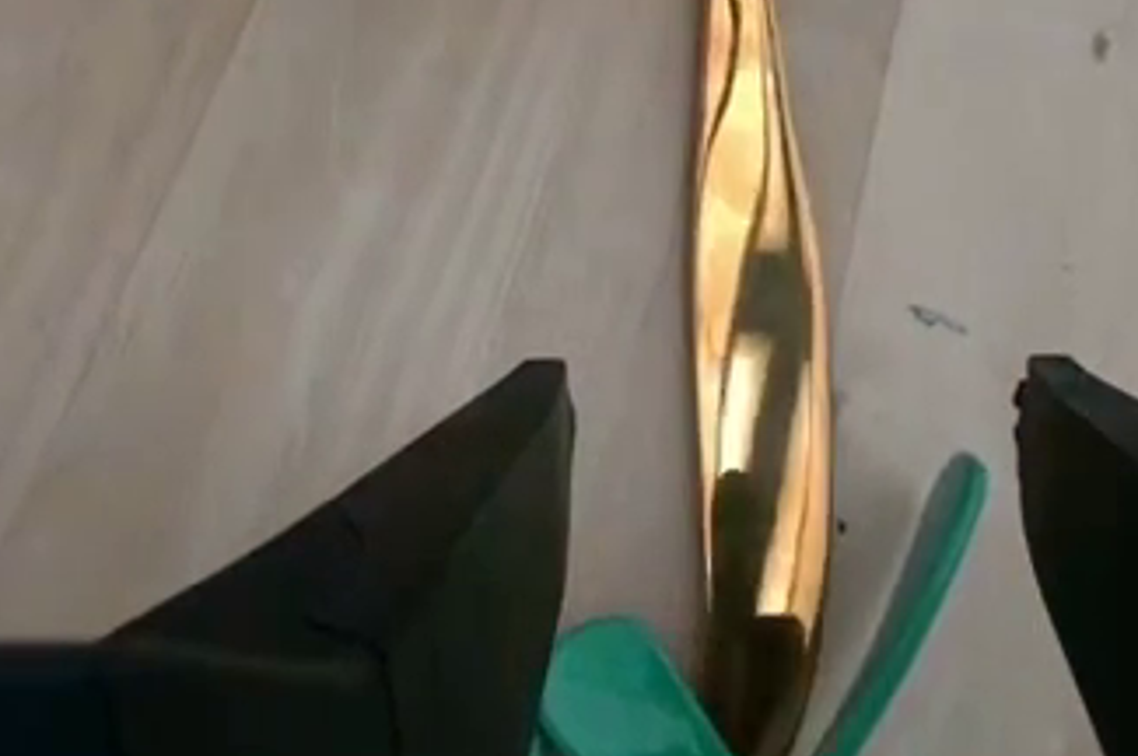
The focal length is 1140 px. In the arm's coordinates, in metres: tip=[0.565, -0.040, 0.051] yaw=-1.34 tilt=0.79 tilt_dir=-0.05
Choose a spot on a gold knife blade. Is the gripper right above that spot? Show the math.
Gold knife blade: pixel (740, 334)
Going straight down, the gripper lands at: (647, 490)
Gap right in the image ≈ 0.012 m
Gap up in the image ≈ 0.022 m
Image right, in the arm's axes = (cos(yaw), sin(yaw)) = (cos(-1.34), sin(-1.34)) = (0.229, -0.973)
Image up, in the arm's axes = (-sin(yaw), cos(yaw)) = (0.973, 0.229)
Move = gap right × image right + gap up × image up = 0.012 × (0.229, -0.973) + 0.022 × (0.973, 0.229) = (0.024, -0.007) m
New position = tip + move = (0.565, -0.040) + (0.024, -0.007) = (0.589, -0.047) m
Length of the move = √(0.024² + (-0.007)²) = 0.025 m
Lined up (within 0.02 m)? 0.025 ≥ 0.02, so no
